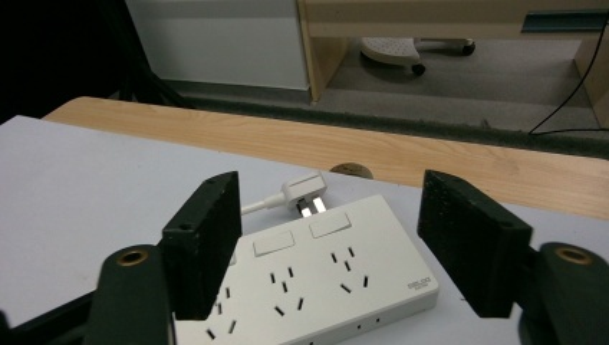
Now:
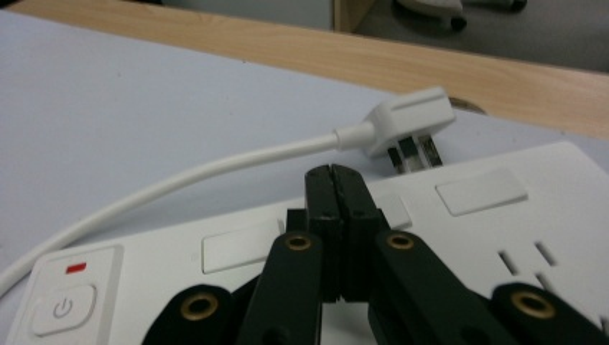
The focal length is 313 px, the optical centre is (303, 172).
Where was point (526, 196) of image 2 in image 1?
[350, 225]
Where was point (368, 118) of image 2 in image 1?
[281, 190]
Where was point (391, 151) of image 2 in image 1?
[298, 206]
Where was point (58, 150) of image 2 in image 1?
[107, 220]
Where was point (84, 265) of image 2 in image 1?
hidden
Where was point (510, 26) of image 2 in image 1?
[463, 68]
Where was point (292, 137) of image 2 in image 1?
[247, 200]
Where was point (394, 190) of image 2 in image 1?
[289, 228]
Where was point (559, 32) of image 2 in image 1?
[505, 70]
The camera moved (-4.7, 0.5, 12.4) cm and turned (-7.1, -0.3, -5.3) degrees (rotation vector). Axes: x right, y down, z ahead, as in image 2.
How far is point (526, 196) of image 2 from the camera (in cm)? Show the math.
Match in image 1: (350, 225)
Lens distortion: small
With the camera's turn undone = (350, 225) rotated by (7.1, 0.3, 5.3) degrees = (348, 190)
Parallax in x = 348 - 526 = -178 px
Pixels from centre = 348 - 303 = 45 px
Depth = (focal length · move right - pixels from centre · move ahead) / parallax = (313 · (-4.7) - 45 · 12.4) / (-178) = (-1471.1 - 558) / (-178) = -2029.1 / (-178) = 11.4 cm
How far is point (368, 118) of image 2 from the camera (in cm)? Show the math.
Match in image 1: (281, 190)
Lens distortion: small
With the camera's turn undone = (281, 190) rotated by (7.1, 0.3, 5.3) degrees = (283, 149)
Parallax in x = 283 - 368 = -85 px
Pixels from centre = 283 - 303 = -20 px
Depth = (focal length · move right - pixels from centre · move ahead) / parallax = (313 · (-4.7) - (-20) · 12.4) / (-85) = (-1471.1 - (-248)) / (-85) = -1223.1 / (-85) = 14.4 cm
